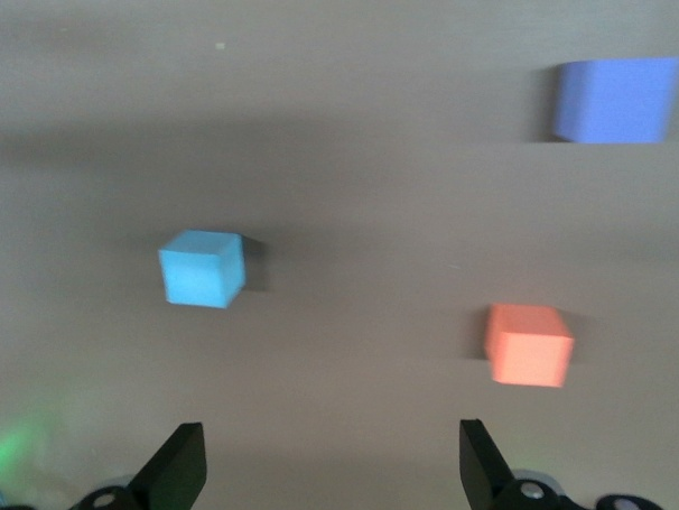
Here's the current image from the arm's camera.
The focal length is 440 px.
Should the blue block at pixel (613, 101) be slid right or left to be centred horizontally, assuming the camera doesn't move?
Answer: left
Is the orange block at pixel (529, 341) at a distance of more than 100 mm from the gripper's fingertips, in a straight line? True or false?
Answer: true
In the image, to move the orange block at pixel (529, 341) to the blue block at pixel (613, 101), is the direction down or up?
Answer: up
